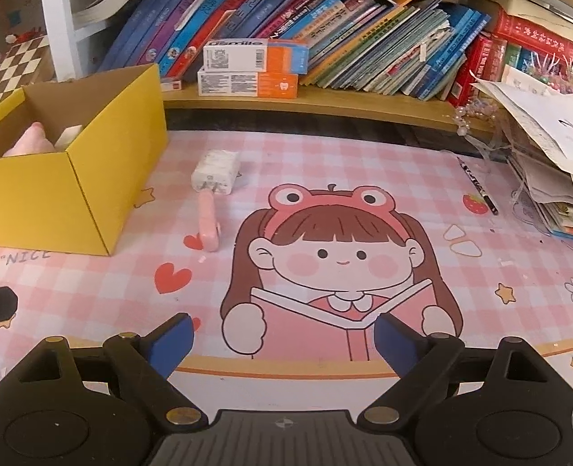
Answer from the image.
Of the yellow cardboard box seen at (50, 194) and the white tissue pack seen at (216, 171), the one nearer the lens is the yellow cardboard box.
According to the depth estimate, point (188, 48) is 0.459 m from the camera.
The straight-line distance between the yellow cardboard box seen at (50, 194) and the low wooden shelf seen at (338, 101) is 0.398 m.
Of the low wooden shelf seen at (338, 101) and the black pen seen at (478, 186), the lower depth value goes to the black pen.
